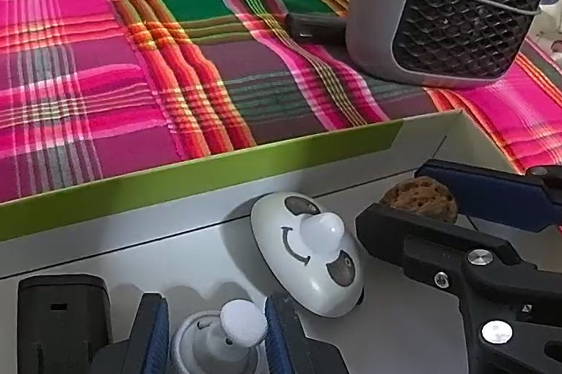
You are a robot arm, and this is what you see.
What is the real-world size of the white round gadget at (x=310, y=254) at its longest (cm)? Just the number. -> 4
How about the white round gadget at (x=310, y=254), does it exceed 1 centimeter across? -> Yes.
